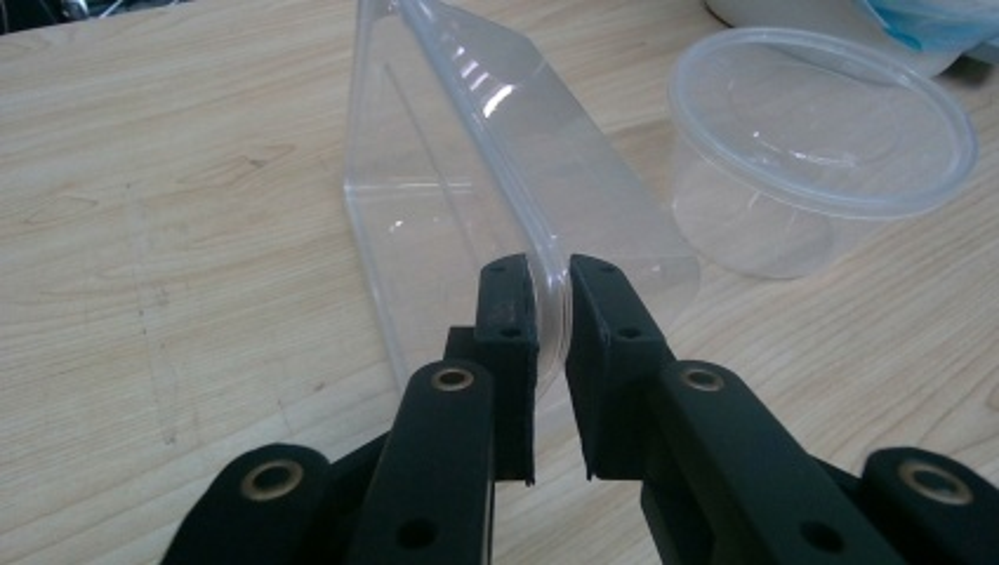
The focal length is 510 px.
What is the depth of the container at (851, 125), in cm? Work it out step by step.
Physical size ≈ 10.9 cm
Opposite edges: (823, 36), (823, 267)
Size in pixels = 267 − 36 = 231 px
Distance = focal length × physical size / size in pixels = 510 × 10.9 / 231 = 24.1 cm
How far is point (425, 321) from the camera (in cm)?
22.0
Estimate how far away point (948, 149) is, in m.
0.201
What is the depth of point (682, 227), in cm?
25.2
